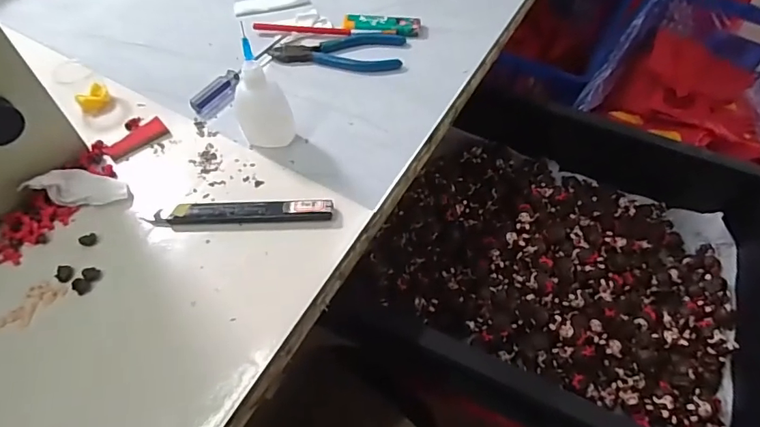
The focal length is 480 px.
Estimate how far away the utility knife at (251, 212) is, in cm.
36.3
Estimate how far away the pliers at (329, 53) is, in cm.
47.7
